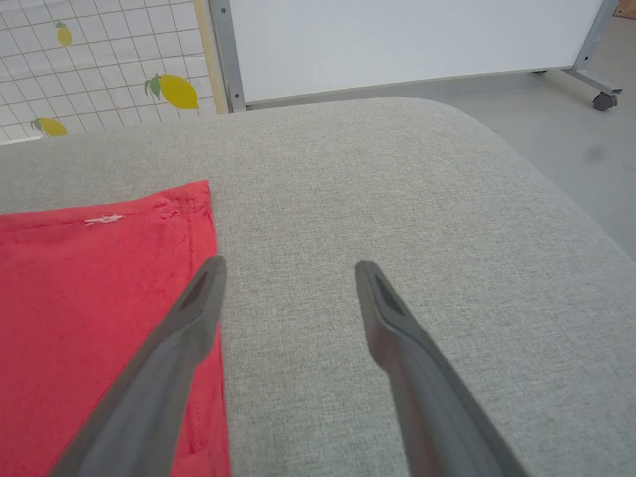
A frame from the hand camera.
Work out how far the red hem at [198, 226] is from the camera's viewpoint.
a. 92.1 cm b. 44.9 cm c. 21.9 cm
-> c. 21.9 cm
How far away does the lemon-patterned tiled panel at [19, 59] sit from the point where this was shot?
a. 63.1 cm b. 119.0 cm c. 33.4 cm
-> a. 63.1 cm
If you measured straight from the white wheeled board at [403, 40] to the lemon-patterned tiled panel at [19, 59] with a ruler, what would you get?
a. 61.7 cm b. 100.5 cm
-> b. 100.5 cm
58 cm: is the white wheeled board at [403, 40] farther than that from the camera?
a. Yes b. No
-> a. Yes
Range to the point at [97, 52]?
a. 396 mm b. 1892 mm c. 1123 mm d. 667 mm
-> d. 667 mm
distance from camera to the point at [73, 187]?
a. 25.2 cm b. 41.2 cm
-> a. 25.2 cm
